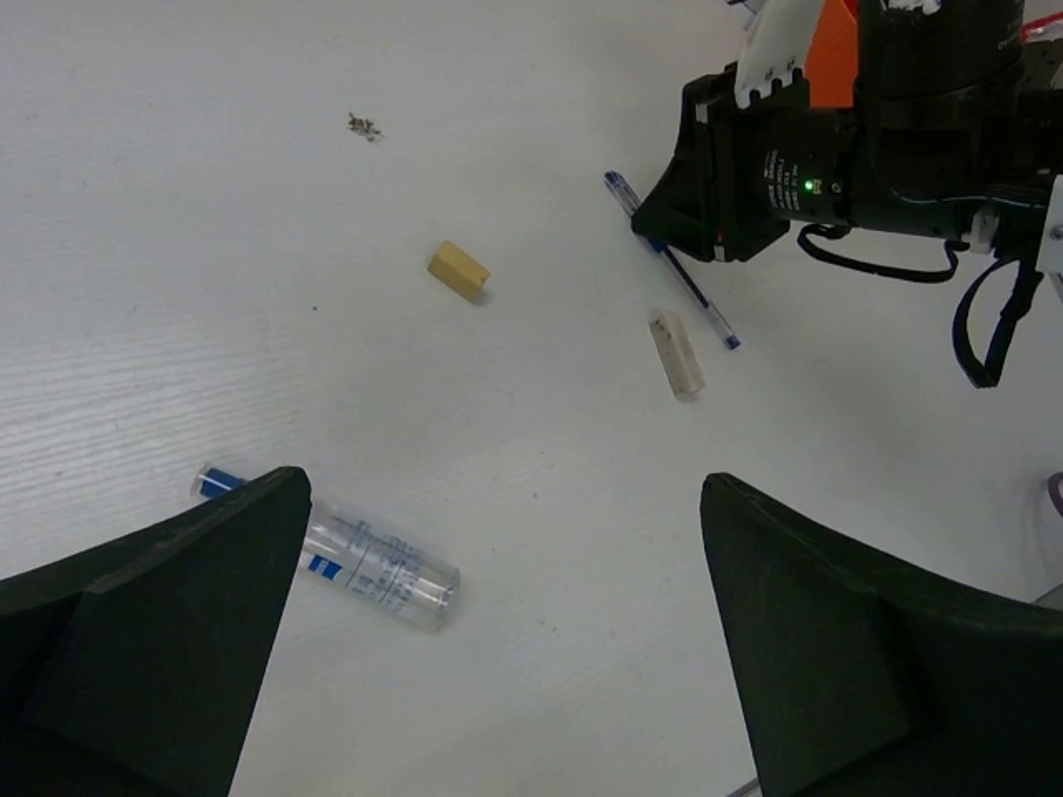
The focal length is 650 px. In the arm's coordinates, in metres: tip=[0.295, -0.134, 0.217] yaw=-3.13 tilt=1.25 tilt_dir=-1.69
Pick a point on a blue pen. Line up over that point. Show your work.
Blue pen: at (628, 200)
Spot straight below the gripper: (375, 559)
Offset right in the image ≈ 0.153 m
Offset up in the image ≈ 0.251 m
Image right, in the arm's axes = (cos(yaw), sin(yaw)) = (cos(-3.13), sin(-3.13)) = (-1.000, -0.012)
Image up, in the arm's axes = (-sin(yaw), cos(yaw)) = (0.012, -1.000)
Move = offset right · image right + offset up · image up = 0.153 · (-1.000, -0.012) + 0.251 · (0.012, -1.000) = (-0.150, -0.253) m
New position = tip + move = (0.295, -0.134) + (-0.150, -0.253) = (0.145, -0.387) m
Distance to move = √((-0.150)² + (-0.253)²) = 0.294 m
Lined up before moving (within 0.02 m)? 0.294 ≥ 0.02, so no
